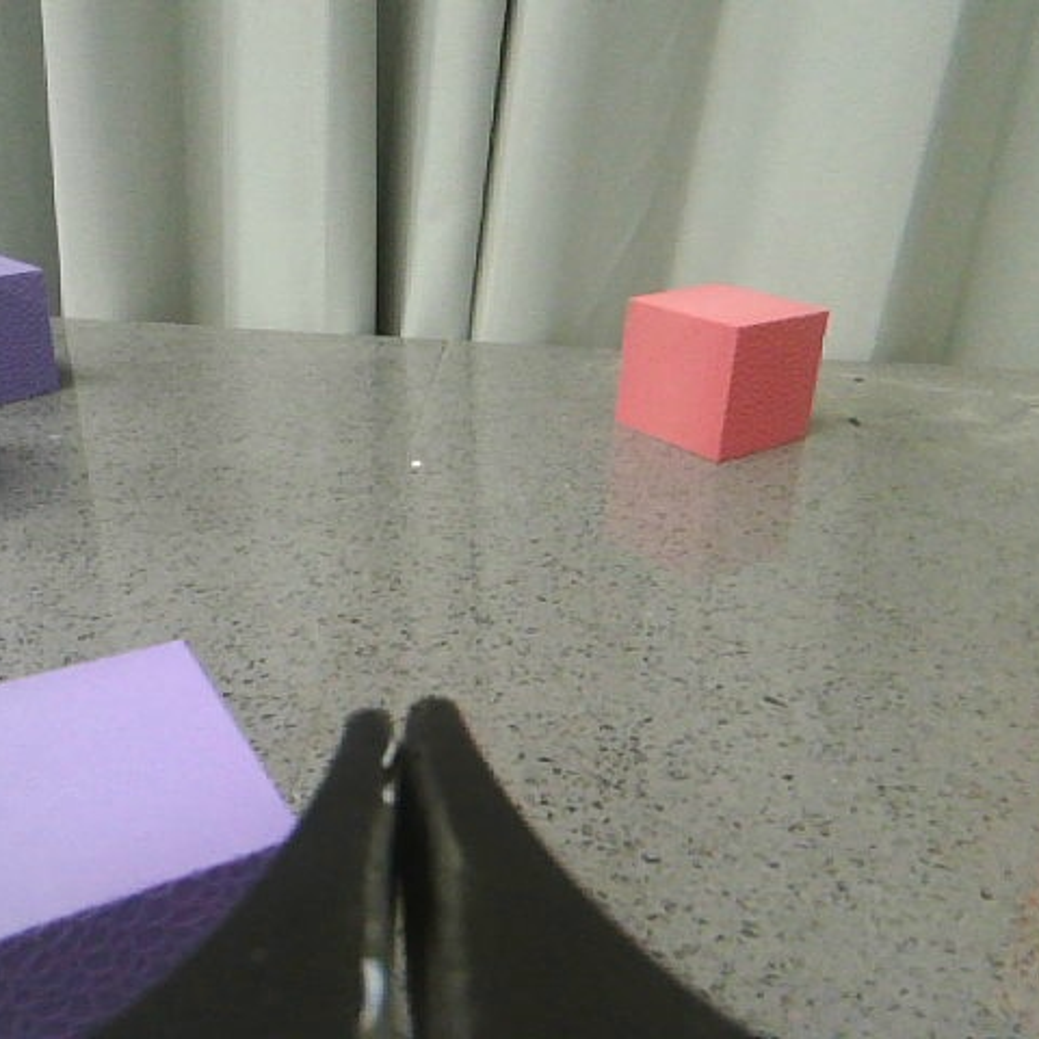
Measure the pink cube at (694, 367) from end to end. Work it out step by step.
Actual size ≈ 8.4 cm
Edges: (624, 354), (813, 390)
Size in pixels = √((813 - 624)² + (390 - 354)²) = 192 px
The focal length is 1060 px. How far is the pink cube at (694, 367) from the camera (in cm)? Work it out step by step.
Distance from the camera = focal length · actual size / size in pixels = 1060 · 8.4 / 192 = 46.4 cm
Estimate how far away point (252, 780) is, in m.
0.166
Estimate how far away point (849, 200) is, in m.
0.588
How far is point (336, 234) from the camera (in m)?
0.623
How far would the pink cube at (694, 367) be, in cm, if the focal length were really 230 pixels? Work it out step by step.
Distance from the camera = focal length · actual size / size in pixels = 230 · 8.4 / 192 = 10.1 cm
